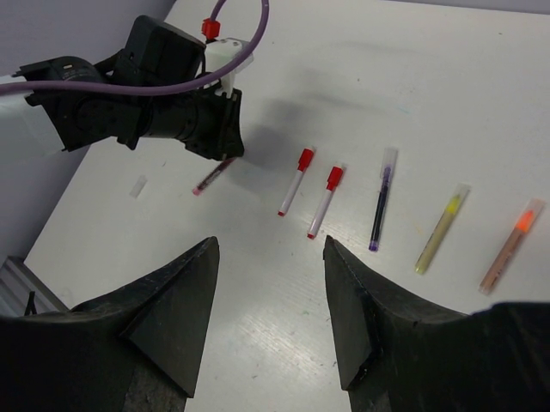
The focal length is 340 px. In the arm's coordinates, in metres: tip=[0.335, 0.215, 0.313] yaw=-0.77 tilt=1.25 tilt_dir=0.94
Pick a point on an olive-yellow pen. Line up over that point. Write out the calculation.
Olive-yellow pen: at (457, 199)
Where the gripper would land: (376, 297)
Offset right in the picture ~ 0.107 m
Offset up in the picture ~ 0.109 m
Picture right, in the arm's axes = (cos(yaw), sin(yaw)) = (cos(-0.77), sin(-0.77)) = (0.718, -0.696)
Picture up, in the arm's axes = (-sin(yaw), cos(yaw)) = (0.696, 0.718)
Move = offset right * picture right + offset up * picture up = 0.107 * (0.718, -0.696) + 0.109 * (0.696, 0.718) = (0.153, 0.004) m
Goal = tip + move = (0.335, 0.215) + (0.153, 0.004) = (0.488, 0.219) m
Distance to move = sqrt(0.153**2 + 0.004**2) = 0.153 m
Already lined up (within 0.02 m)? 0.153 >= 0.02, so no
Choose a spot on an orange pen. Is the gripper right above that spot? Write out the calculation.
Orange pen: at (529, 215)
Where the gripper would land: (376, 297)
Offset right in the picture ~ 0.176 m
Offset up in the picture ~ 0.081 m
Picture right, in the arm's axes = (cos(yaw), sin(yaw)) = (cos(-0.77), sin(-0.77)) = (0.718, -0.696)
Picture up, in the arm's axes = (-sin(yaw), cos(yaw)) = (0.696, 0.718)
Move = offset right * picture right + offset up * picture up = 0.176 * (0.718, -0.696) + 0.081 * (0.696, 0.718) = (0.183, -0.064) m
Goal = tip + move = (0.335, 0.215) + (0.183, -0.064) = (0.518, 0.151) m
Distance to move = sqrt(0.183**2 + (-0.064)**2) = 0.194 m
Lined up (within 0.02 m)? 0.194 >= 0.02, so no
